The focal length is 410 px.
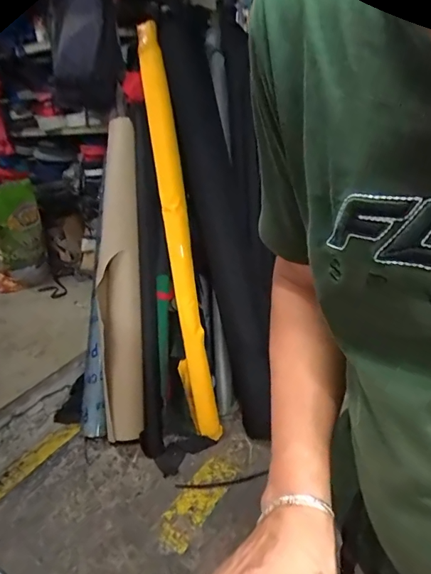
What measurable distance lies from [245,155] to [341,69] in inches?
63.12

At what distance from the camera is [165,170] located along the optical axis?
5.319 feet

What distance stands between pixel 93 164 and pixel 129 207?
67.4cm

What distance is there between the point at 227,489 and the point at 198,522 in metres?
0.143

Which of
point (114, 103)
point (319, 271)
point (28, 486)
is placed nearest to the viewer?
point (319, 271)

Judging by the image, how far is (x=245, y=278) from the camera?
1808 millimetres

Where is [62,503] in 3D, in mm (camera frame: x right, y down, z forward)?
(-530, 753, 1429)

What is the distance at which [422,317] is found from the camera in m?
0.243

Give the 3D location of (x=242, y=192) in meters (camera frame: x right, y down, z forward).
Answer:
(0.118, -0.406, 1.771)

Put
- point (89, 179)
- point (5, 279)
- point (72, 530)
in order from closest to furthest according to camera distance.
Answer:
point (72, 530), point (89, 179), point (5, 279)

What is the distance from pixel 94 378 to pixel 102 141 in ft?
4.490

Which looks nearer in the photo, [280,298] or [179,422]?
[280,298]

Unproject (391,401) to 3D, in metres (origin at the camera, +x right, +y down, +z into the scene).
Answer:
(0.115, 0.075, 0.267)

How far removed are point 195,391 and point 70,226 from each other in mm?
1409

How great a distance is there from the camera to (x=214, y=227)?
168.2cm

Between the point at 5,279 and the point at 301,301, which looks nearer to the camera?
the point at 301,301

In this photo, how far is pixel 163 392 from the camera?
1674 millimetres

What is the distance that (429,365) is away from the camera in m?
0.246

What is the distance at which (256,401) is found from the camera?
1.755m

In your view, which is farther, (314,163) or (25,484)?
(25,484)

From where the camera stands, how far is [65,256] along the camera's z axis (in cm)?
247.5

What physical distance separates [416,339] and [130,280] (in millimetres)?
1485

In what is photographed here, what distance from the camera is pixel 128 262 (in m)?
1.635
